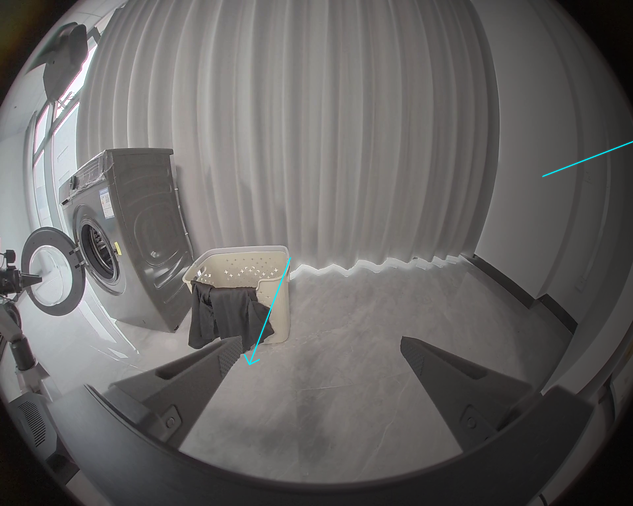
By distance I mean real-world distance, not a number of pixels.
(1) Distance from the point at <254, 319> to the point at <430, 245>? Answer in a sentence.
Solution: The 3D distance between the point at <430, 245> and the point at <254, 319> comes to 1314 millimetres.
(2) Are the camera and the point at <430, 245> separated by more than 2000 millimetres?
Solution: no
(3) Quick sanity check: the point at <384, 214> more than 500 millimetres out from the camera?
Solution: yes
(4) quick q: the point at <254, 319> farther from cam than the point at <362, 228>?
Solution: no
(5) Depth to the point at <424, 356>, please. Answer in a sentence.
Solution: Measured from the camera, the point at <424, 356> is 75 millimetres away.
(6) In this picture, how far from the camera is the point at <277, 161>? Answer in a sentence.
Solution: From the viewpoint of this photo, the point at <277, 161> is 862 millimetres away.
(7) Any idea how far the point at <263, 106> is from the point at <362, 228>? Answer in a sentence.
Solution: Taking depth into account, the point at <263, 106> and the point at <362, 228> are 922 millimetres apart.
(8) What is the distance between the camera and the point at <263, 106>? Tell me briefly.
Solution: The depth of the point at <263, 106> is 715 millimetres.
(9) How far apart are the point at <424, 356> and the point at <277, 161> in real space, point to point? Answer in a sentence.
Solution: Measured in 3D, the distance from the point at <424, 356> to the point at <277, 161> is 1002 millimetres.
